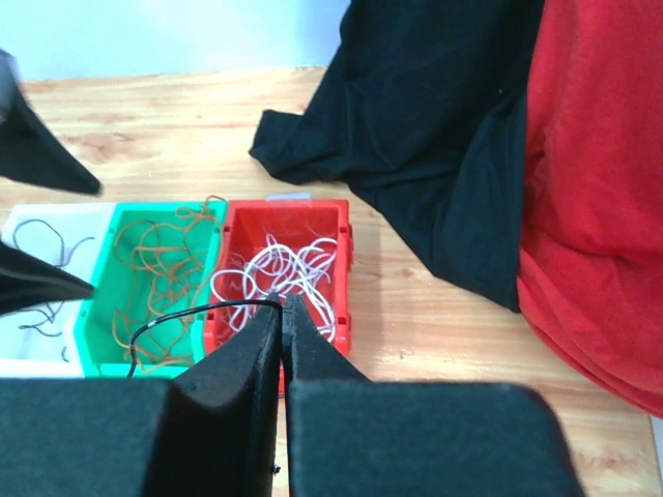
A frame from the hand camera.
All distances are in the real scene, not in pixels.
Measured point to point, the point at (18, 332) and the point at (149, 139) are 29.8 centimetres apart.
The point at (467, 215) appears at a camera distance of 42.3 centimetres.
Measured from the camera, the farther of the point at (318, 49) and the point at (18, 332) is the point at (318, 49).
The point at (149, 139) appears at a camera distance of 60.3 centimetres.
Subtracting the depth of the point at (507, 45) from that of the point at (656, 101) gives -7.4 centimetres.
